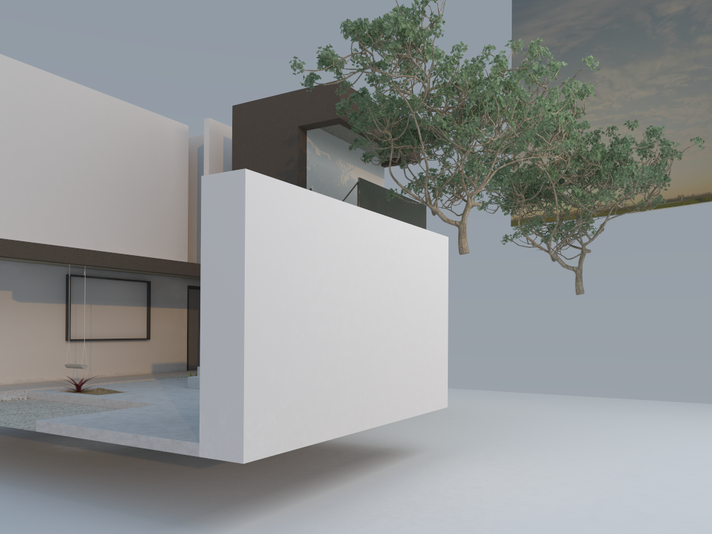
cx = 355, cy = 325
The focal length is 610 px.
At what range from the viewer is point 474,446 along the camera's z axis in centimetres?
901

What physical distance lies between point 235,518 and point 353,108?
908cm

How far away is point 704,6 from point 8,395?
20741 mm

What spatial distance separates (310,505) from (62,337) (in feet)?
26.0

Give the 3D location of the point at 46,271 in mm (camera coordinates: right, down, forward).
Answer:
(-5797, -1001, 11487)

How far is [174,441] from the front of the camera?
5302 millimetres

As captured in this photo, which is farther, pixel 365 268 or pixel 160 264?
pixel 160 264

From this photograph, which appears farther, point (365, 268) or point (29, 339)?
point (29, 339)

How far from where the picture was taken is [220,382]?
16.5 ft

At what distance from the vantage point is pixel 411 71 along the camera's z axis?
9.77 m

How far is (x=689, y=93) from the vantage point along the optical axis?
18.5 meters

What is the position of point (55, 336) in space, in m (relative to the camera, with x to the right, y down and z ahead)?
(-5.70, 0.22, 11.64)

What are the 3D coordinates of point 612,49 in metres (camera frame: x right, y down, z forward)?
(8.46, -9.09, 20.21)

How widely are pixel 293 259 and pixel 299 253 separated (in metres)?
0.11

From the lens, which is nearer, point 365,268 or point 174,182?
point 365,268

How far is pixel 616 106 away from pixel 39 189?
1748cm

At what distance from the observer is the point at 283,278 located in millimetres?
5335

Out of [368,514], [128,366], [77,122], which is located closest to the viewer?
[368,514]

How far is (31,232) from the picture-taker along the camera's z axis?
11243 mm

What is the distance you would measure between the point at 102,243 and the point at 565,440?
31.5 feet

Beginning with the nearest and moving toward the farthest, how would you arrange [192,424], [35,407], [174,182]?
[192,424] → [35,407] → [174,182]

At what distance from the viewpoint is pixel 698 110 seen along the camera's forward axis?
18256 mm

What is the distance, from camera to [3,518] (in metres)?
5.52
